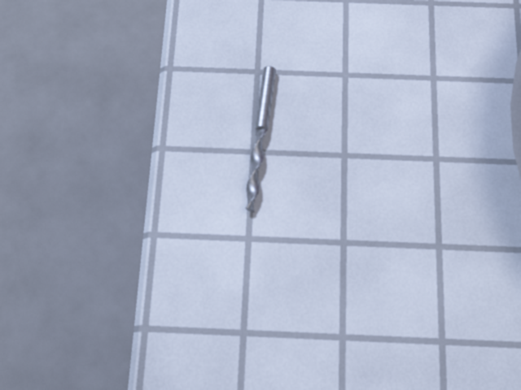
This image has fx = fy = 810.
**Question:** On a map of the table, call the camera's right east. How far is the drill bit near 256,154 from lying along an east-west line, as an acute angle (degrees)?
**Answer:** 83°

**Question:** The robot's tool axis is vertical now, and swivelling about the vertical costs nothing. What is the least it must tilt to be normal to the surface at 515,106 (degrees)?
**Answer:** 1°

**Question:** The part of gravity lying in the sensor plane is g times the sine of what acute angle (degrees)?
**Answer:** 21°

